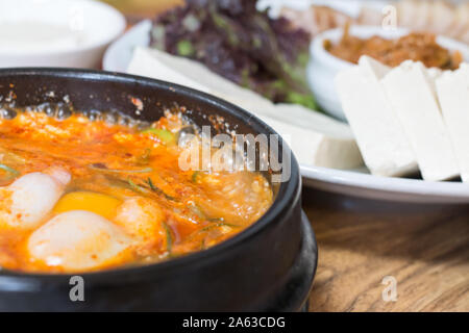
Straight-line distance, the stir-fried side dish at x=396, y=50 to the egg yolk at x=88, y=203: 28.3 centimeters.
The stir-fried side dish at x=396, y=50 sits 56.6 centimeters from the camera.
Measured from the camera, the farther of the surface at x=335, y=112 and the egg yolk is the surface at x=335, y=112.
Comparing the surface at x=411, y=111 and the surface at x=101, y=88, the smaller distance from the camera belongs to the surface at x=101, y=88.
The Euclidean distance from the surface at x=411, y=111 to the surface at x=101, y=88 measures 17.2 centimeters.
